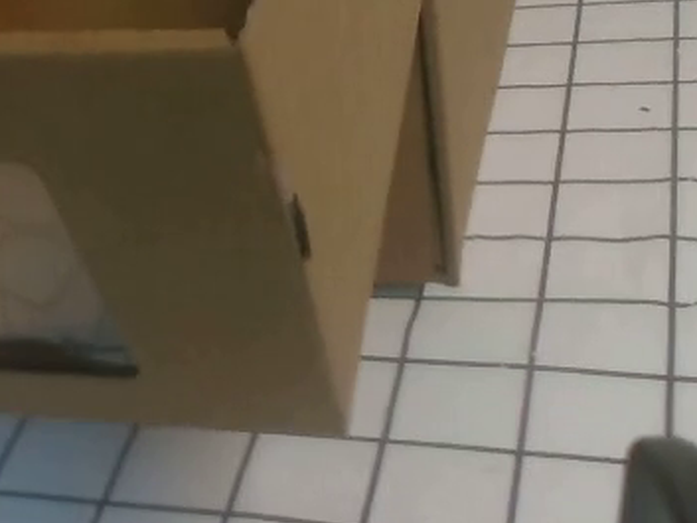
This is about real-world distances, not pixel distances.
| the point at column 676, row 304 → the point at column 380, row 389 length | 11.7 cm |
| larger camera distance the point at column 423, row 38 or the point at column 83, row 66 | the point at column 423, row 38 |
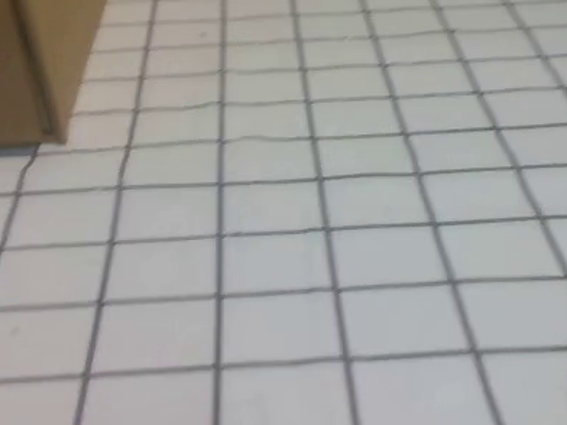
| the point at column 5, row 343 → the point at column 249, row 123 length | 17.8 cm |
| larger camera distance the point at column 191, row 143 or the point at column 5, row 343 | the point at column 191, row 143 |
